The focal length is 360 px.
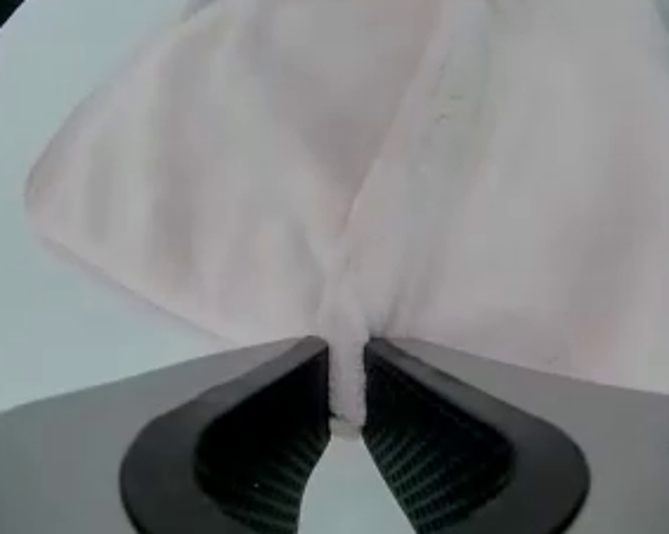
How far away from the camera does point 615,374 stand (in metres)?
0.111

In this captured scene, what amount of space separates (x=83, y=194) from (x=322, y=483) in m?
0.165

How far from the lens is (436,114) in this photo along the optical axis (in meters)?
0.139

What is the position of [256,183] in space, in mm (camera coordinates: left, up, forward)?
(34, 35, 147)

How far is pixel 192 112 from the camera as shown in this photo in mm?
163

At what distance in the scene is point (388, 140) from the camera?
142 mm

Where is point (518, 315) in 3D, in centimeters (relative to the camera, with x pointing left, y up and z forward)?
(-6.4, -1.9, 12.0)

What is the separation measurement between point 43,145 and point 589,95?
30.5 cm

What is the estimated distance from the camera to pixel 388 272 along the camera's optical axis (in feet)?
0.434

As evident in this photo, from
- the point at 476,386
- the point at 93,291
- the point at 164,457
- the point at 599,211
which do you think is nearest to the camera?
the point at 164,457

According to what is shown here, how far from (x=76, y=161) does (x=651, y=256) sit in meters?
0.278

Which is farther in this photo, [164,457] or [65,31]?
[65,31]

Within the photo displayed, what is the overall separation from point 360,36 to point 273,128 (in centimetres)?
7.6

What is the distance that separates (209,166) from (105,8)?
0.744 ft

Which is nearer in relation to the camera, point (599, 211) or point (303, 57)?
point (599, 211)

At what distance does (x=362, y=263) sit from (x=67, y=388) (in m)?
0.133

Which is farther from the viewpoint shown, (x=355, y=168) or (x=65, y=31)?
(x=65, y=31)

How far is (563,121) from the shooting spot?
0.440 ft

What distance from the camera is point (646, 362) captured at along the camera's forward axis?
0.111 metres

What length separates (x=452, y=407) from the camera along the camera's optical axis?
74 mm

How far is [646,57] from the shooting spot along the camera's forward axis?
13.3cm

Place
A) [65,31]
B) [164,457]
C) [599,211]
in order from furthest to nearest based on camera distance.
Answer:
1. [65,31]
2. [599,211]
3. [164,457]

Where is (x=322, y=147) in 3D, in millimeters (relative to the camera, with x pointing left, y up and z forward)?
(5, 51, 148)
